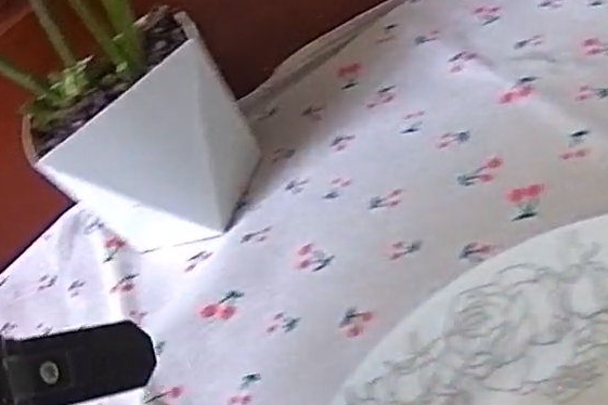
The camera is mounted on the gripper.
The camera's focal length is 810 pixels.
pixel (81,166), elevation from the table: 69 mm
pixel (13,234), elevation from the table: 21 mm
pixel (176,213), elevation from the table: 22 mm
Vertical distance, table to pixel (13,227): 25 mm
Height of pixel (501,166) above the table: 0 mm
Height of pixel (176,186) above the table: 33 mm
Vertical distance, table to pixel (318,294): 0 mm
